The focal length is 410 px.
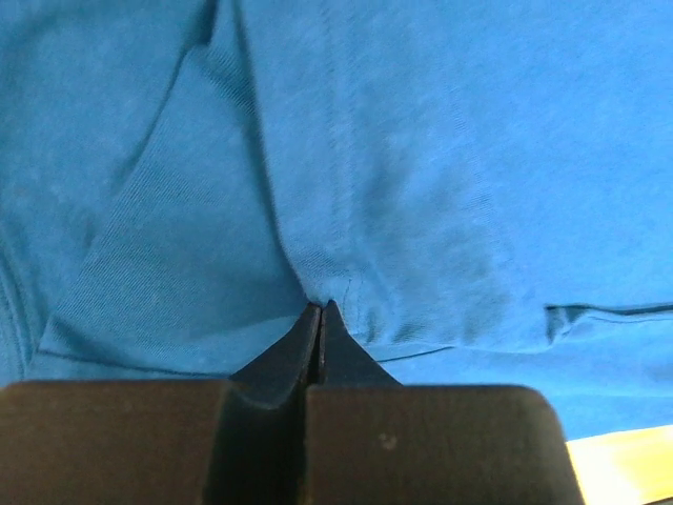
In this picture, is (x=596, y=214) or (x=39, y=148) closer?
(x=39, y=148)

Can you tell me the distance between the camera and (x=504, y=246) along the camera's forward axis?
163 millimetres

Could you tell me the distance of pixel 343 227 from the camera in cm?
14.0

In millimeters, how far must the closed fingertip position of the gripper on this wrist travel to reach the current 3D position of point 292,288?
13

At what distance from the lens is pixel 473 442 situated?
0.031 m

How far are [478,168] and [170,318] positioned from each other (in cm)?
12.0

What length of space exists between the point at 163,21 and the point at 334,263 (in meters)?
0.085

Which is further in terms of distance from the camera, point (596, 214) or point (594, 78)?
point (596, 214)

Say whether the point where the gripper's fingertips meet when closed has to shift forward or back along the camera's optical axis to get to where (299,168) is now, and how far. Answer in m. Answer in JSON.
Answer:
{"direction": "back", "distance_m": 0.023}

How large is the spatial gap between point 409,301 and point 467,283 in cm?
2.4

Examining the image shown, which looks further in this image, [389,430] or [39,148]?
[39,148]

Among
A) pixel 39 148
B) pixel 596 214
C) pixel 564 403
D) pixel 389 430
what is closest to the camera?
pixel 389 430

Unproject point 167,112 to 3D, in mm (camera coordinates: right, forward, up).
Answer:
(-47, 111, 40)

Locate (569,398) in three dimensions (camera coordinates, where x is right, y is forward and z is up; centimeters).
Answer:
(13.1, 23.2, -8.0)

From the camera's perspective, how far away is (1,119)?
0.103 meters

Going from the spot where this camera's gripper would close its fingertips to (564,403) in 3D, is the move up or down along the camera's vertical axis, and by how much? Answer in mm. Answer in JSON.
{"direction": "down", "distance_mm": 65}

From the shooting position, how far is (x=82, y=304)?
13.0cm

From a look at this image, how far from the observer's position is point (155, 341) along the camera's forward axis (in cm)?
14.3

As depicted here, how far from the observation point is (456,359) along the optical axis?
0.628 feet

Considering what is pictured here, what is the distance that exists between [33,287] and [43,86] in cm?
6.0

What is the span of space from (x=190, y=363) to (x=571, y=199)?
16.6 cm

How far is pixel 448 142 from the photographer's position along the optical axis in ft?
0.451

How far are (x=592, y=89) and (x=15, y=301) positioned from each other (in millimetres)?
206

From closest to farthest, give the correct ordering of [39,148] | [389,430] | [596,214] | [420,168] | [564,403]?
1. [389,430]
2. [39,148]
3. [420,168]
4. [596,214]
5. [564,403]

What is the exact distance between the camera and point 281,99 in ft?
0.377

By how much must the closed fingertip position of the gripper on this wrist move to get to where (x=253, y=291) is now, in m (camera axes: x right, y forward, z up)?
(-0.024, -0.003, 0.007)

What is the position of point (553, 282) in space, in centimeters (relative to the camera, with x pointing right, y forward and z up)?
(10.0, 19.1, -1.2)
